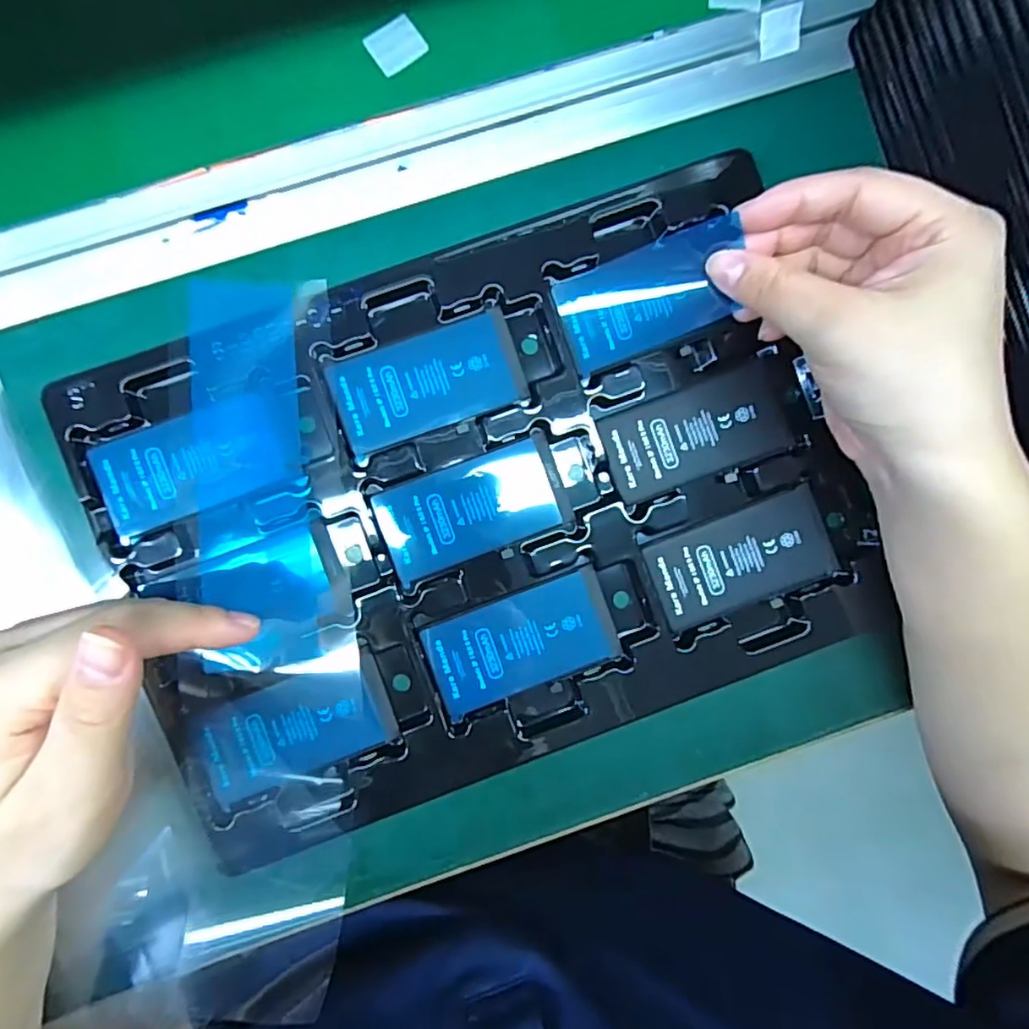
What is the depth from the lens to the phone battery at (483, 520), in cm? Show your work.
Opposite edges: (385, 544), (558, 479)
Physical size across the view ≈ 8.4 cm
Apparent size = √((558 − 385)² + (544 − 479)²) = 185 px
Focal length ≈ 580 px
Distance from the camera = focal length × physical size / apparent size = 580 × 8.4 / 185 = 26.3 cm
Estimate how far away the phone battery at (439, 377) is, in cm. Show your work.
Opposite edges: (338, 416), (517, 355)
Physical size across the view ≈ 8.6 cm
Apparent size = √((517 − 338)² + (416 − 355)²) = 189 px
Distance from the camera = focal length × physical size / apparent size = 580 × 8.6 / 189 = 26.4 cm
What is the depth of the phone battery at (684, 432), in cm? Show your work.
Opposite edges: (608, 462), (784, 401)
Physical size across the view ≈ 8.6 cm
Apparent size = √((784 − 608)² + (462 − 401)²) = 186 px
Distance from the camera = focal length × physical size / apparent size = 580 × 8.6 / 186 = 26.8 cm
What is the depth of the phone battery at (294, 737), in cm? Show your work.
Opposite edges: (203, 770), (386, 694)
Physical size across the view ≈ 8.8 cm
Apparent size = √((386 − 203)² + (770 − 694)²) = 198 px
Distance from the camera = focal length × physical size / apparent size = 580 × 8.8 / 198 = 25.8 cm
